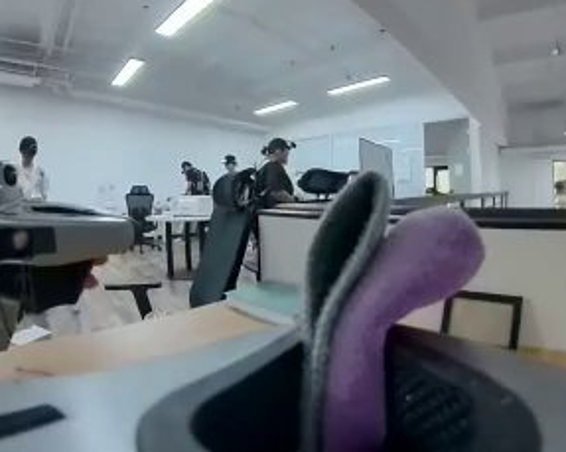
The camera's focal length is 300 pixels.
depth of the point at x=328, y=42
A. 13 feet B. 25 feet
A
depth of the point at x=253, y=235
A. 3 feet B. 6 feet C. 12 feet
A
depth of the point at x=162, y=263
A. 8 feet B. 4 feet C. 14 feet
C
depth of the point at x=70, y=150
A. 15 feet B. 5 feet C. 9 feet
A
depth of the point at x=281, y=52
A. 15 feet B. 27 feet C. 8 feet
A
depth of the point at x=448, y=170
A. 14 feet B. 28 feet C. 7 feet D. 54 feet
A
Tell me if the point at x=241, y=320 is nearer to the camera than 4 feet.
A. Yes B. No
A
